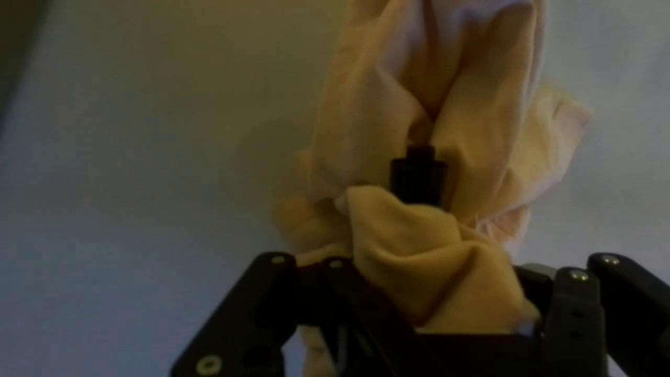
Which is nearer to us in this shot, the marker at <419, 180> or the spot at <120, 33>?
marker at <419, 180>
For this image, is the spot at <623, 77> less than 20 inches away from the camera?
yes
Between the spot at <107, 292> and the spot at <326, 263>, which is nearer the lens?
spot at <326, 263>
Give the 3D distance separating the marker at <419, 180> and the spot at <308, 21>. [inches] Number only.
4.9
Give me the depth of the spot at <293, 169>. [inches] Number only.
8.8
How far does the camera sit from the spot at <308, 21>, in inches? Number only.
8.5
Please give distance of the spot at <326, 263> from the spot at <623, 77>. [inches] Number only.
7.6
